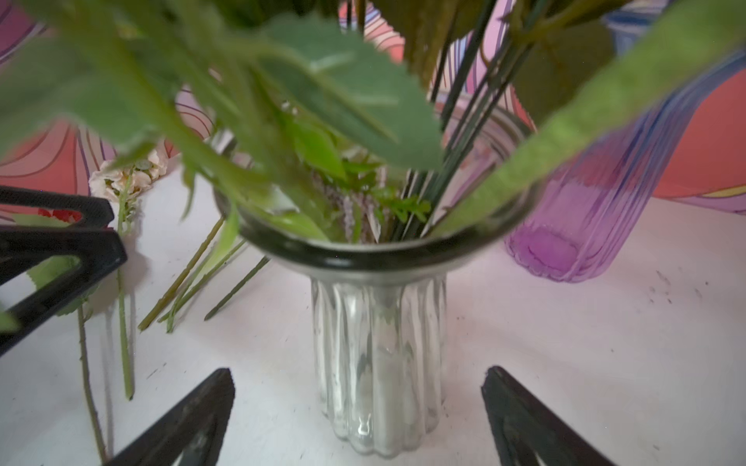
Judging by the picture, is the gripper right of the green flower stem @ (234, 290) or left of it? Answer in JSON.
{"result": "right"}

The green flower stem @ (234, 290) is where the vase @ (568, 240) has to end up. Which way does it move, left or right? Answer in JSON.
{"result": "left"}

